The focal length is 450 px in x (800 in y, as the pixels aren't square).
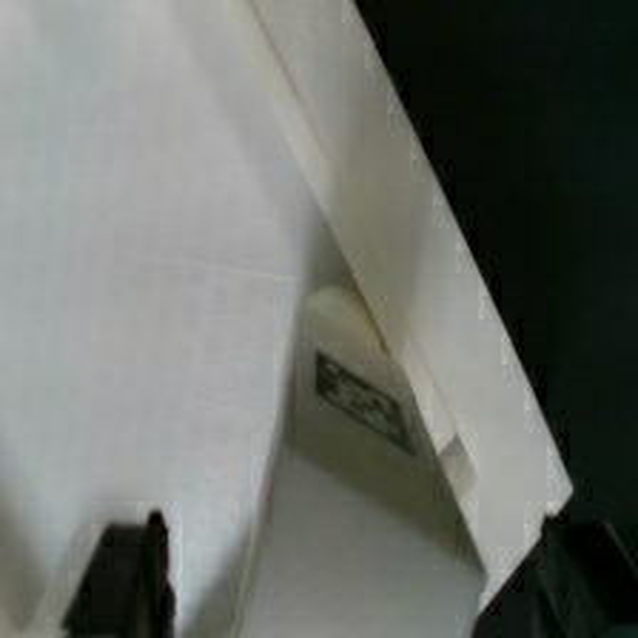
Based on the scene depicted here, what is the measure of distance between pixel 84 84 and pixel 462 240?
0.121 meters

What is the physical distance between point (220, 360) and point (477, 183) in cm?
9.1

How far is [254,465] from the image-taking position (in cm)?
15.5

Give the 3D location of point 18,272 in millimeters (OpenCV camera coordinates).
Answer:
(-104, -8, 154)

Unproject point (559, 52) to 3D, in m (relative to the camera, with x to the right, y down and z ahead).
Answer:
(0.072, -0.045, 0.138)

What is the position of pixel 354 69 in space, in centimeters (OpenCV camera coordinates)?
(0.8, -3.6, 11.7)

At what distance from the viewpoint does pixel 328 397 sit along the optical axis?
3.31 inches

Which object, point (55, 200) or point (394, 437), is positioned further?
point (55, 200)

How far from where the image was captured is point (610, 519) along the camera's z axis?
157mm

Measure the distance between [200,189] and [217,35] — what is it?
1.09 inches

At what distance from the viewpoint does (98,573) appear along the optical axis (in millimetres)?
71

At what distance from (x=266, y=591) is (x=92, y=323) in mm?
116

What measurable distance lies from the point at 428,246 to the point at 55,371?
5.05 inches

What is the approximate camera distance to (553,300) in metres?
0.148

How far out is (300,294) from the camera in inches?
5.85

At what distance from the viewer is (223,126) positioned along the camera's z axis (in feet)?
0.473

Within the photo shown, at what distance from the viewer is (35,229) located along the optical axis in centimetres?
15.2

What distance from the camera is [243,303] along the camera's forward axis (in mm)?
150

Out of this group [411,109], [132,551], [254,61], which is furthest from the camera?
[411,109]

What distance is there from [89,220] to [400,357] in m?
0.105

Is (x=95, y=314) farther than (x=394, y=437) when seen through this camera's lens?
Yes

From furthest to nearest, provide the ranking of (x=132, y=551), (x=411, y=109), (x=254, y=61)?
(x=411, y=109), (x=254, y=61), (x=132, y=551)

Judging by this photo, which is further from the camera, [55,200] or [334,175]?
[55,200]
